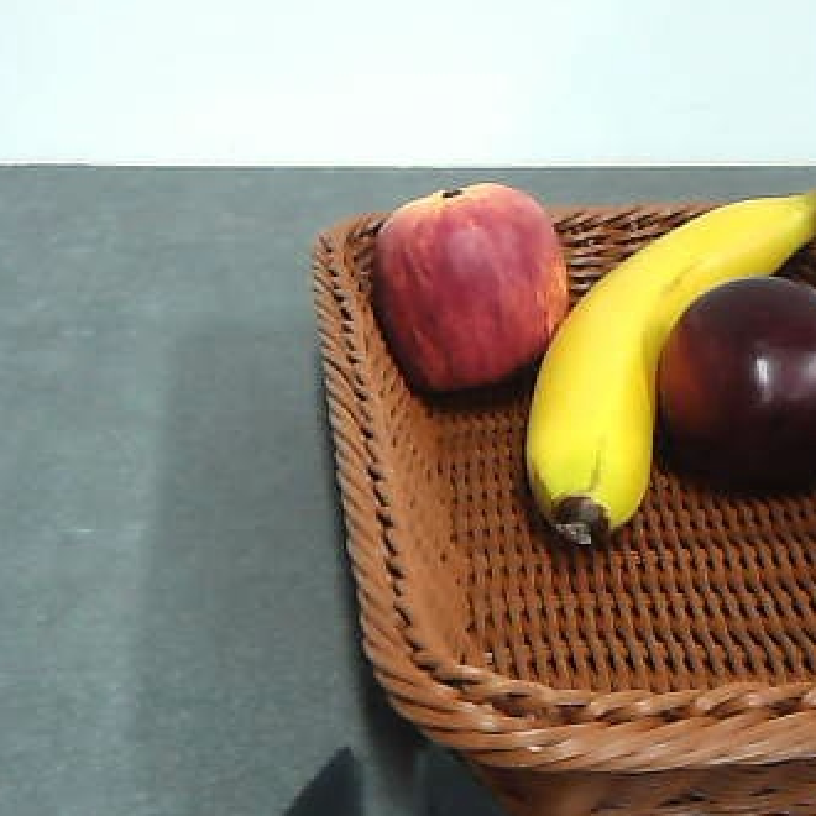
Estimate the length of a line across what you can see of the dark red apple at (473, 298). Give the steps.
True span ≈ 7.0 cm
Edge pixels: (441, 190), (498, 380)
Span in the image = √((498 − 441)² + (380 − 190)²) = 198 px
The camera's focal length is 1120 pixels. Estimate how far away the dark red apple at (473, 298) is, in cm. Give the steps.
Depth = focal length × true span ÷ span in the image = 1120 × 7.0 ÷ 198 = 39.6 cm
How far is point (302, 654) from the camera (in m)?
0.315
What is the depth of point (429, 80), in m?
0.689
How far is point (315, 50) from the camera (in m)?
0.673
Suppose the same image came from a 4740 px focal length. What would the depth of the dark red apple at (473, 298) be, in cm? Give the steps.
Depth = focal length × true span ÷ span in the image = 4740 × 7.0 ÷ 198 = 167.6 cm
